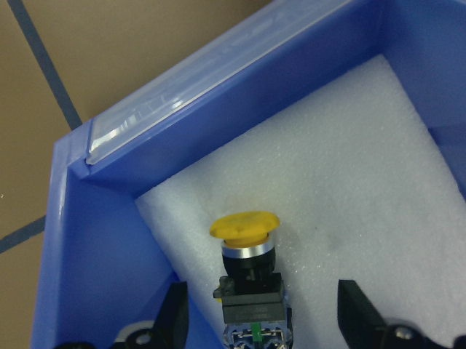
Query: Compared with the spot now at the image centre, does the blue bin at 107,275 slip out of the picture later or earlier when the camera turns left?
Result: Later
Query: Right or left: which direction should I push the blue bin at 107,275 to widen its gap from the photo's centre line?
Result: Left
